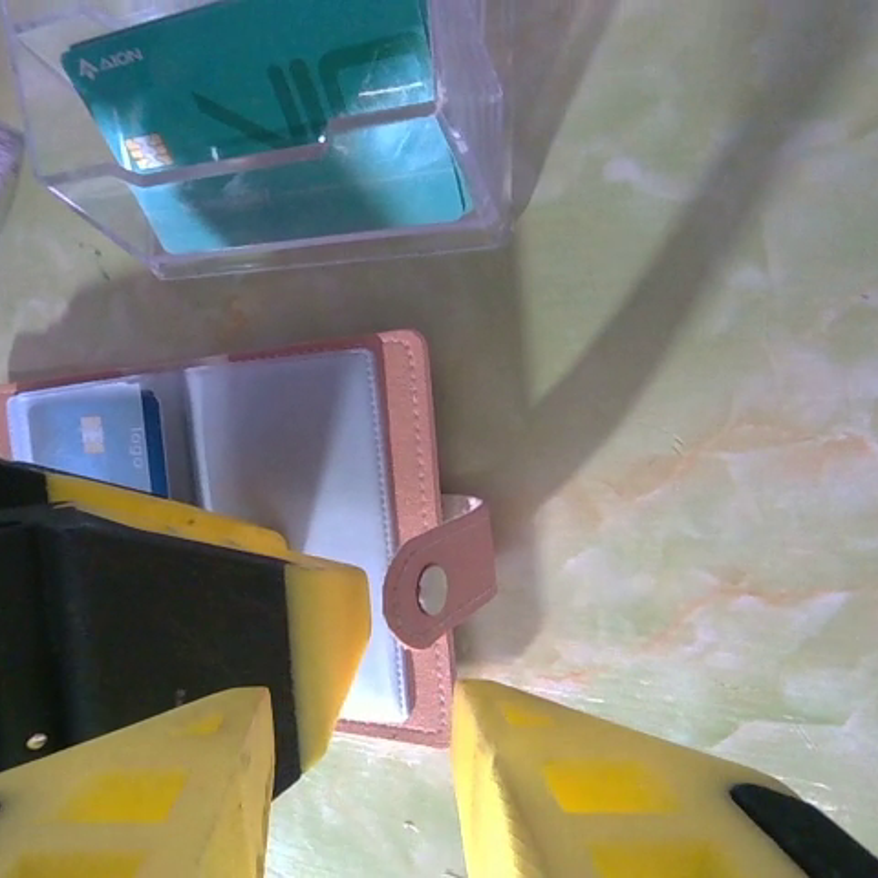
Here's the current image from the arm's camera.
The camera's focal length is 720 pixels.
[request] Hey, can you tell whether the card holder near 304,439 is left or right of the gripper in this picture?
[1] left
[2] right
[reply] 1
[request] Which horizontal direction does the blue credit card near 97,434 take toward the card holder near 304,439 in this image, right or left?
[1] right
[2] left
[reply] 1
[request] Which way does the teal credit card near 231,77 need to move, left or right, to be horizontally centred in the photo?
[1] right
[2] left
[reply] 1
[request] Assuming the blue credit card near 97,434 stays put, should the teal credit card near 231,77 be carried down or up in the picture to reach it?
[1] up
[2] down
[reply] 2
